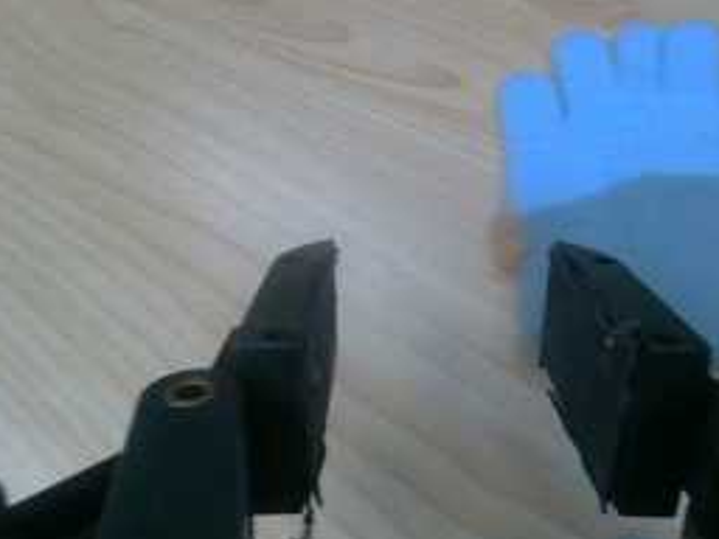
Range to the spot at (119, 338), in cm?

18.7 centimeters

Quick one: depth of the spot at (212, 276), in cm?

19.3 centimeters

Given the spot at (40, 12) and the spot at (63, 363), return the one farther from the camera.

The spot at (40, 12)

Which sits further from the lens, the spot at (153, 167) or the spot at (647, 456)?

The spot at (153, 167)

